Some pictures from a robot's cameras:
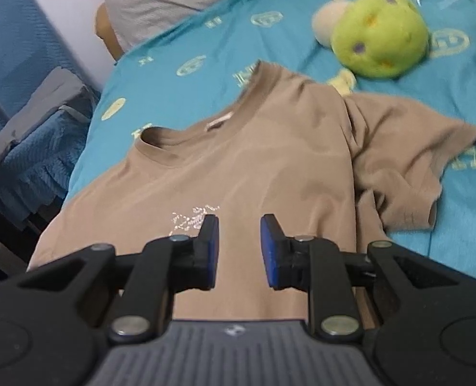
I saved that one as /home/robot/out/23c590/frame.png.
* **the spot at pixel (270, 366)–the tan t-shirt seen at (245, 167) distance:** 32.7 cm.
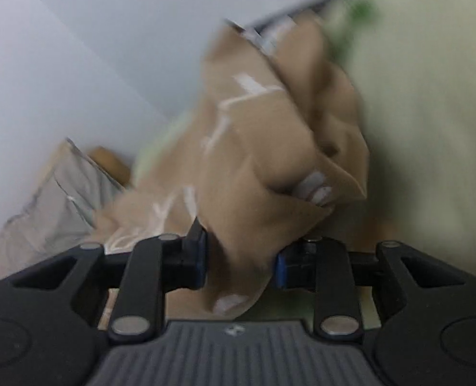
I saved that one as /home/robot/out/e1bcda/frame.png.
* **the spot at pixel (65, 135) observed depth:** 127.6 cm.
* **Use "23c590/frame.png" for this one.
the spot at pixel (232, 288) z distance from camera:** 28.2 cm.
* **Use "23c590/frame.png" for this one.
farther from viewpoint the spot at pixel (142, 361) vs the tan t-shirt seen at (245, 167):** The tan t-shirt seen at (245, 167).
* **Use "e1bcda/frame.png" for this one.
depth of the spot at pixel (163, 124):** 144.3 cm.
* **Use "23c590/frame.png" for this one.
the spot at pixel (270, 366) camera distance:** 5.0 cm.
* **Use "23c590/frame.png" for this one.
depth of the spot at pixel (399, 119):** 32.4 cm.
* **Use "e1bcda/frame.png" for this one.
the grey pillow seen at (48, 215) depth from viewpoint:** 120.4 cm.
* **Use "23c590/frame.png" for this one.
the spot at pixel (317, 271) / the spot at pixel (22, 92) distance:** 140.9 cm.
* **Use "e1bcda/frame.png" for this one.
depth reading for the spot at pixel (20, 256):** 115.7 cm.
